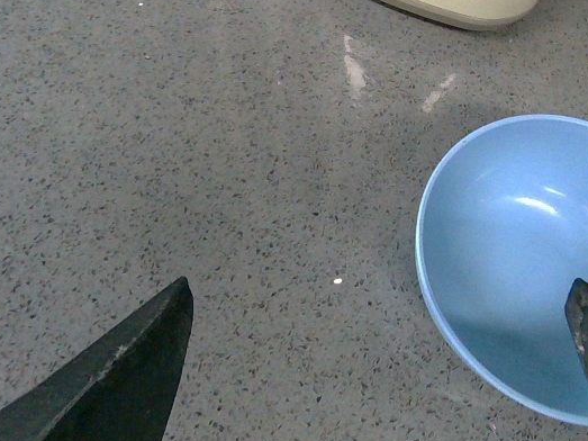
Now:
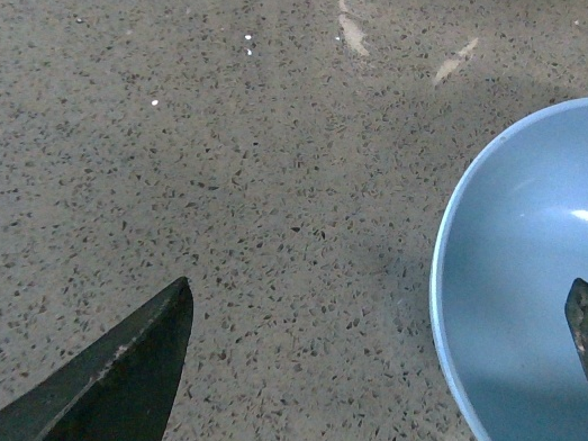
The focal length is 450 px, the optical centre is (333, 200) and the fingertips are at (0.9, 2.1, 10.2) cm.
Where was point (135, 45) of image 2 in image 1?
[191, 76]
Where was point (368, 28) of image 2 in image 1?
[369, 66]
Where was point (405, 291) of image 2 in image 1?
[398, 260]
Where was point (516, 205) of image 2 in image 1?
[477, 193]
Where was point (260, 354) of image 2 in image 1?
[289, 304]
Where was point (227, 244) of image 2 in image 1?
[264, 224]
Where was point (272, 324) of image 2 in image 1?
[298, 283]
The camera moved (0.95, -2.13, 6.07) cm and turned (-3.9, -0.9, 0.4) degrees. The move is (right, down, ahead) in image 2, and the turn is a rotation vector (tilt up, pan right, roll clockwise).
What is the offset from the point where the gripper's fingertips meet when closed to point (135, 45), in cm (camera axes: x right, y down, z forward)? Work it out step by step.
Same point in image 1: (191, 76)
Lens distortion: small
With the camera's turn undone = (191, 76) rotated by (3.9, 0.9, -0.4) degrees = (195, 44)
Parallax in x = 195 - 135 = 60 px
Pixels from centre = 195 - 333 = -138 px
Depth = (focal length × move right - pixels from centre × move ahead) / parallax = (450 × 0.95 - (-138) × 6.07) / 60 = (427.5 - (-837.66)) / 60 = 1265.16 / 60 = 21.1 cm
Right of the camera = (x - centre x) × depth / focal length = (135 - 333) × 21.1 / 450 = -9.3 cm
Down from the camera = (y - centre y) × depth / focal length = (45 - 200) × 21.1 / 450 = -7.3 cm
From the fingertips = (right, down, depth) - fingertips = (-9.3, -7.3, 21.1) - (0.9, 2.1, 10.2) = (-10.2, -9.4, 10.9) cm
Would the fingertips close on that exact spot? no
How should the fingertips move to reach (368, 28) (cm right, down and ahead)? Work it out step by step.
Same point in image 1: (369, 66)
Lens distortion: small
With the camera's turn undone = (369, 66) rotated by (3.9, 0.9, -0.4) degrees = (376, 31)
Parallax in x = 376 - 368 = 8 px, too small to triangulate
Depth by eye ≈ 22.1 cm
Right of the camera = (x - centre x) × depth / focal length = (368 - 333) × 22.1 / 450 = 1.7 cm
Down from the camera = (y - centre y) × depth / focal length = (28 - 200) × 22.1 / 450 = -8.4 cm
From the fingertips = (right, down, depth) - fingertips = (1.7, -8.4, 22.1) - (0.9, 2.1, 10.2) = (0.8, -10.5, 11.9) cm
Would the fingertips close on that exact spot? no
